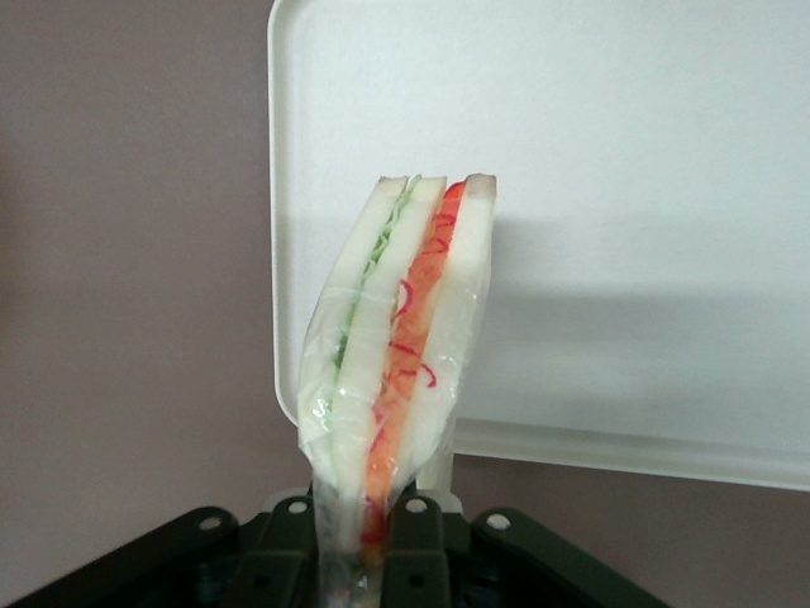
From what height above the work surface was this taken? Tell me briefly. It's 28.7cm up.
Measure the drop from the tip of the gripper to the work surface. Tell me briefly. I'd estimate 14.3cm.
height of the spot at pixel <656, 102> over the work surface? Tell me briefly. It's 0.0cm up.
